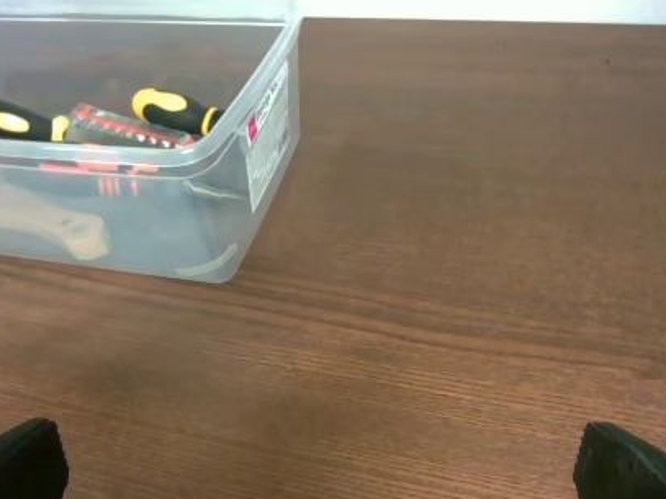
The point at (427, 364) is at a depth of twenty-six centimetres.
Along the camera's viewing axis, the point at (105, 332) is twenty-nine centimetres out.
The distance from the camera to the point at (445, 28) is fifty-five centimetres.
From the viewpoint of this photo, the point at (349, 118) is forty-three centimetres away.
